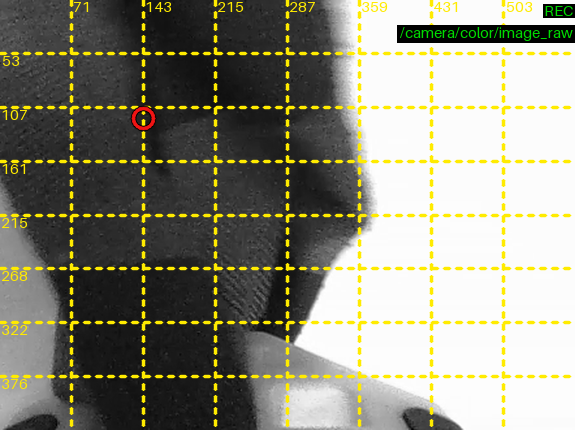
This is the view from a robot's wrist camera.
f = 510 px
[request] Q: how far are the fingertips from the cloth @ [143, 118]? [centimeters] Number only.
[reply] 5.0
